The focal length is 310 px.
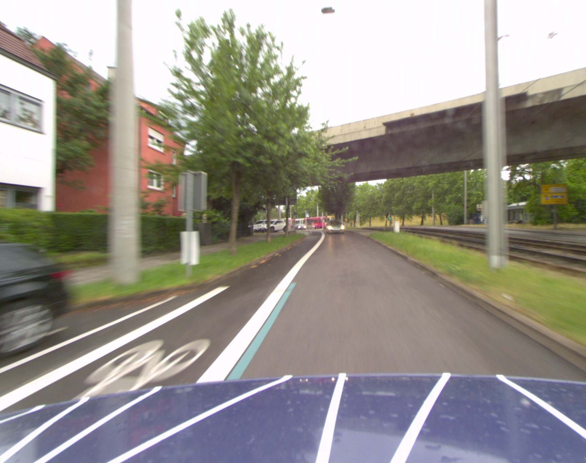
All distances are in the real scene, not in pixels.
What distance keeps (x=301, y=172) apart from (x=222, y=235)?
8066mm

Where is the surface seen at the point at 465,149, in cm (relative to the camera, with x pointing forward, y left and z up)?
(2367, -1460, 687)

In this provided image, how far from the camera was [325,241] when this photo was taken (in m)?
21.4

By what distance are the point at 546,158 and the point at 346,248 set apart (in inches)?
775

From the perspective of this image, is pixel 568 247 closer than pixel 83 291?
No

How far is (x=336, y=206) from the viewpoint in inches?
1930

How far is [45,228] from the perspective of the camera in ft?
39.8

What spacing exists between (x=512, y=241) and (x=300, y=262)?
46.1ft

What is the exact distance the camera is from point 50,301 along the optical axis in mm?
4893

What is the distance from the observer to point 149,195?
499 inches

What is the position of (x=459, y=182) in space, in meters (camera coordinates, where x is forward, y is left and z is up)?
(53.01, -31.55, 9.08)

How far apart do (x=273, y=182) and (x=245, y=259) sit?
4885 mm

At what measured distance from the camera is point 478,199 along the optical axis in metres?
50.4

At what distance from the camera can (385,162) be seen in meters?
28.8

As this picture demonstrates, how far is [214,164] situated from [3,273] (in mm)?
7473

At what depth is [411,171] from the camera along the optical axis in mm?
28128

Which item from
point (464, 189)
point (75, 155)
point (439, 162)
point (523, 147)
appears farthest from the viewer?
point (464, 189)

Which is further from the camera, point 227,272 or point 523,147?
point 523,147

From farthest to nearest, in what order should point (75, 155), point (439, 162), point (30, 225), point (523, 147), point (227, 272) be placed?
point (439, 162) → point (523, 147) → point (75, 155) → point (30, 225) → point (227, 272)

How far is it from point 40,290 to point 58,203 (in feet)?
65.0

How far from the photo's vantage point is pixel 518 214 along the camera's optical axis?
57301 mm

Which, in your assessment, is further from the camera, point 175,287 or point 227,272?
point 227,272

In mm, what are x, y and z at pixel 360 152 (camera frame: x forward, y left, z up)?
(29846, -7020, 7935)
